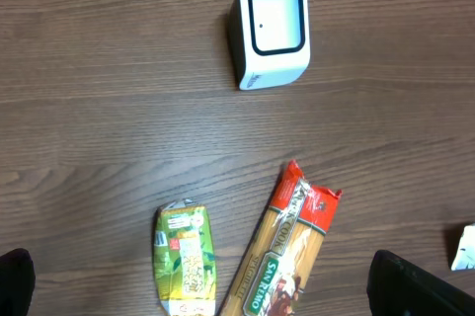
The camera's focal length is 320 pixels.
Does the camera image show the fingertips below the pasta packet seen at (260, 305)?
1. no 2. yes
1. no
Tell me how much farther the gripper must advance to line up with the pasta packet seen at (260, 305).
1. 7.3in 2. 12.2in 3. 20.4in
1. 7.3in
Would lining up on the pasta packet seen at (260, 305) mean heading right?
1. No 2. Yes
2. Yes
